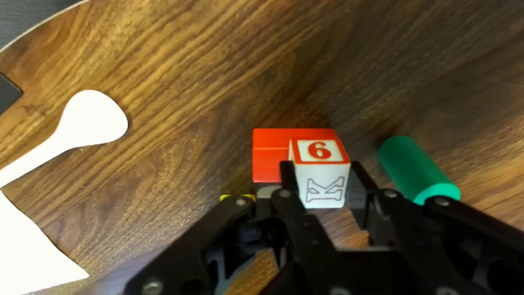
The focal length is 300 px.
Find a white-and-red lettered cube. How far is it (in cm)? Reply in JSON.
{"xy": [319, 157], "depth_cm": 16.4}
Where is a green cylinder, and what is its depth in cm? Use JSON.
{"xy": [423, 182], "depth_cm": 18.3}
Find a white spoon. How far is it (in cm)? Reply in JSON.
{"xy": [93, 120], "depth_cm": 20.4}
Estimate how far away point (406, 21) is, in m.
0.184
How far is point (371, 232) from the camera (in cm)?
13.1
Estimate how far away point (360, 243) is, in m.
0.293
